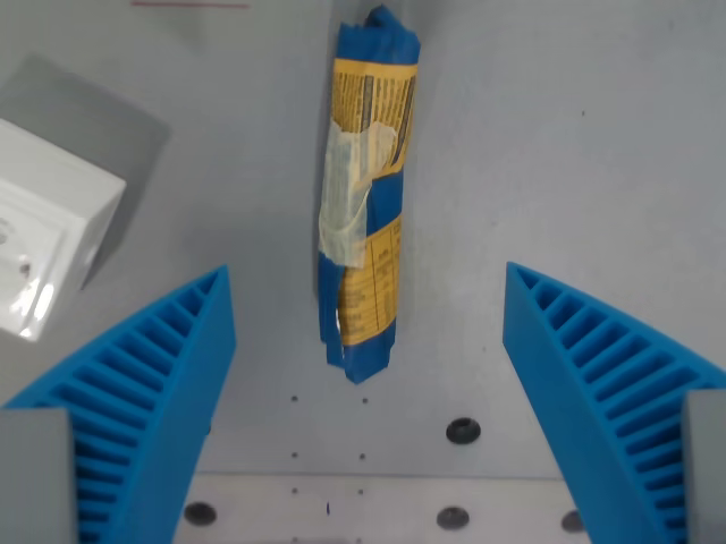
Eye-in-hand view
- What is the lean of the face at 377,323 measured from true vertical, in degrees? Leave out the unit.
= 47
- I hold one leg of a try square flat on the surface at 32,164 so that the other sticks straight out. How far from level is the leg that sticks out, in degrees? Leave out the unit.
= 2
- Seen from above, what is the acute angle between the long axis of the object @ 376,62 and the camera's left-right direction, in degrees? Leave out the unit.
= 88
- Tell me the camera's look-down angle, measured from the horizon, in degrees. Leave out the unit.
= 64
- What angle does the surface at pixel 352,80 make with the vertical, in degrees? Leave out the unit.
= 40
